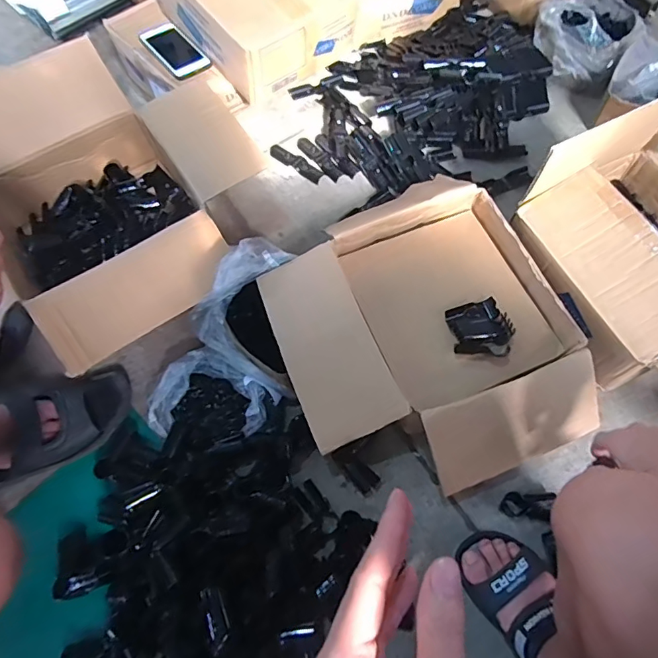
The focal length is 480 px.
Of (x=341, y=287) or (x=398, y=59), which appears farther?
(x=398, y=59)

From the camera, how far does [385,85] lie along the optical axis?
3.331ft

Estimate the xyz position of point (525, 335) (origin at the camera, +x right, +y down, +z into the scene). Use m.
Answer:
(0.314, 0.010, 0.748)

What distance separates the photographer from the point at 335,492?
0.74 m

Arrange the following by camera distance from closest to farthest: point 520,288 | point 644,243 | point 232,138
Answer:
point 644,243 < point 520,288 < point 232,138

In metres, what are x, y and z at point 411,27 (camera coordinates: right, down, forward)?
(0.195, -0.706, 1.093)

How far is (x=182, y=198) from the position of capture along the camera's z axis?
0.93m

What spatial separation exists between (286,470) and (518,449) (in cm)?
34.3

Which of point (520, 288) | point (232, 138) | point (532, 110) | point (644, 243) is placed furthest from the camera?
point (532, 110)

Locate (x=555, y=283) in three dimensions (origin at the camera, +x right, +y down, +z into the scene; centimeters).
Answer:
(35.8, -7.2, 74.0)

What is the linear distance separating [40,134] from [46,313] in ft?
1.18

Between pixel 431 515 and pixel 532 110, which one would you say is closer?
pixel 431 515

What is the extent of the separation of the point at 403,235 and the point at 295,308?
0.781 ft

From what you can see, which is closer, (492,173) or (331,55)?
(492,173)

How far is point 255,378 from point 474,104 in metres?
0.72

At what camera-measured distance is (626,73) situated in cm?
100.0

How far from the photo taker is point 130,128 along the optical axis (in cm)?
93.0

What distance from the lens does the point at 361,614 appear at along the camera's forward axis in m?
0.24

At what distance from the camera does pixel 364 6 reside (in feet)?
3.34

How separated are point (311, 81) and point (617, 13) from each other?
704 mm

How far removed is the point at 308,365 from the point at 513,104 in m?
0.73

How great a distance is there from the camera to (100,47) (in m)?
1.14

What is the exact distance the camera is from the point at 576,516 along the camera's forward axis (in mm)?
359
